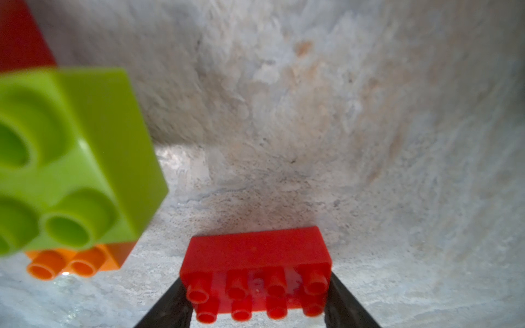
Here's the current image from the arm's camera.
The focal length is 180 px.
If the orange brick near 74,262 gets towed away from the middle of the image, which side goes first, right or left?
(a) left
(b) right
a
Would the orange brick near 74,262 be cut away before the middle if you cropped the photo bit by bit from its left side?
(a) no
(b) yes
b
